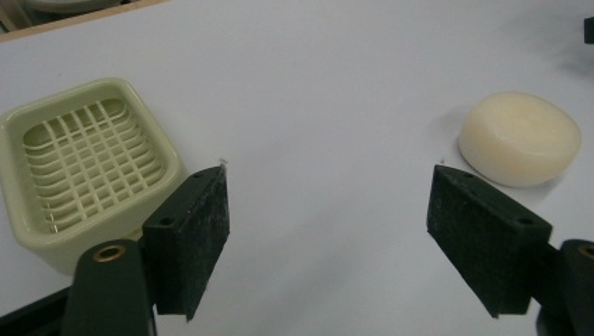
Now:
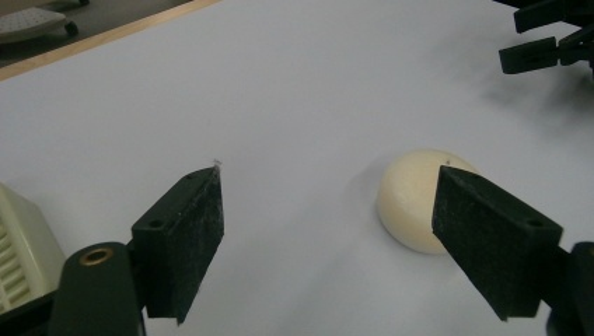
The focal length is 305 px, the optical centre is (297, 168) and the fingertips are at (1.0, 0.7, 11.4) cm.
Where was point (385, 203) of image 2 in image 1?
[473, 134]
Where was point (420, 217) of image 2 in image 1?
[514, 143]
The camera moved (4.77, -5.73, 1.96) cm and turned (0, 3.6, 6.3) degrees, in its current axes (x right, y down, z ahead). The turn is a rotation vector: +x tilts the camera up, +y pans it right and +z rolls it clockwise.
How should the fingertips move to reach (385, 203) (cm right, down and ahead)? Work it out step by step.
In image 1: (473, 134)
Lens distortion: small
Without the rotation = (473, 134) rotated by (0, -3.6, -6.3) degrees = (444, 118)
Shift in y = 118 - 203 = -85 px
Pixels from centre = 118 - 168 = -50 px
Depth = (focal length * move down - pixels from centre * move ahead) / shift = (305 * (-5.73) - (-50) * 1.96) / (-85) = (-1747.65 - (-98)) / (-85) = -1649.65 / (-85) = 19.4 cm
Right of the camera = (x - centre x) * depth / focal length = (385 - 297) * 19.4 / 305 = 5.6 cm
Down from the camera = (y - centre y) * depth / focal length = (203 - 168) * 19.4 / 305 = 2.2 cm
From the fingertips = (right, down, depth) - fingertips = (5.6, 2.2, 19.4) - (1.0, 0.7, 11.4) = (4.6, 1.5, 8.0) cm
Is that point where the fingertips would close? no
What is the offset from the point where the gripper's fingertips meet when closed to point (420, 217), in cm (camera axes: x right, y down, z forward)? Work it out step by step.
In image 1: (514, 143)
Lens distortion: small
Without the rotation = (514, 143) rotated by (0, -3.6, -6.3) degrees = (483, 122)
Shift in y = 122 - 217 = -95 px
Pixels from centre = 122 - 168 = -46 px
Depth = (focal length * move down - pixels from centre * move ahead) / shift = (305 * (-5.73) - (-46) * 1.96) / (-95) = (-1747.65 - (-90.16)) / (-95) = -1657.49 / (-95) = 17.4 cm
Right of the camera = (x - centre x) * depth / focal length = (420 - 297) * 17.4 / 305 = 7.0 cm
Down from the camera = (y - centre y) * depth / focal length = (217 - 168) * 17.4 / 305 = 2.8 cm
From the fingertips = (right, down, depth) - fingertips = (7.0, 2.8, 17.4) - (1.0, 0.7, 11.4) = (6.0, 2.1, 6.0) cm
Is that point where the fingertips would close? no
